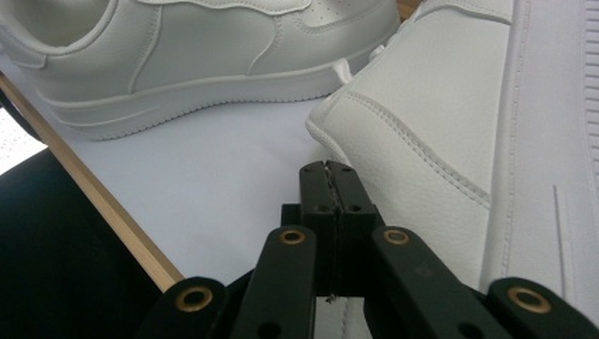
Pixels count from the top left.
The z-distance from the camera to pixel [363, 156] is 10.2 centimeters.
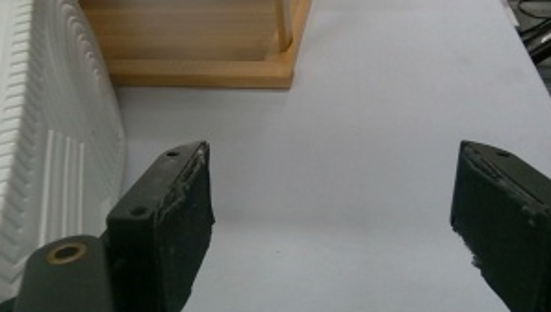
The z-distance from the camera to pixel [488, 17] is 32.4 centimeters.
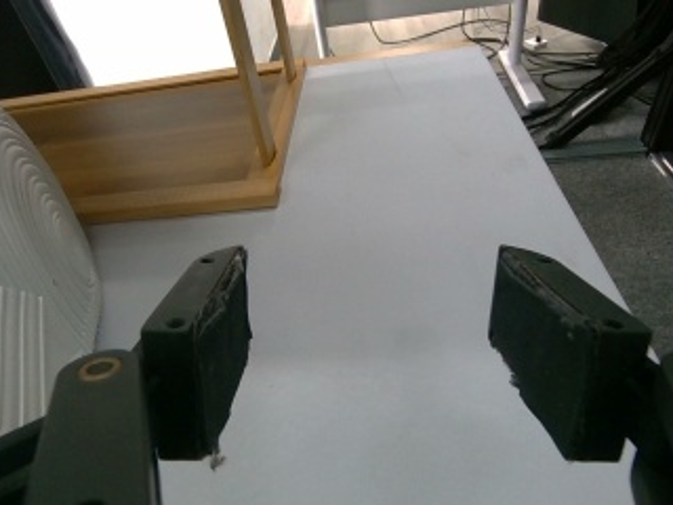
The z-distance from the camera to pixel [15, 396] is 13.4 centimeters.
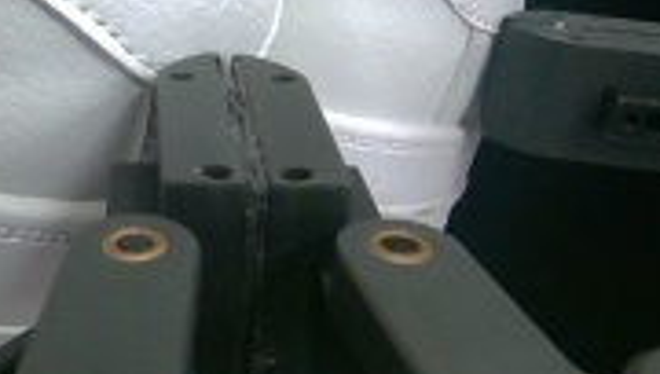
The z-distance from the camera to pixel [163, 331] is 6.4 centimeters.
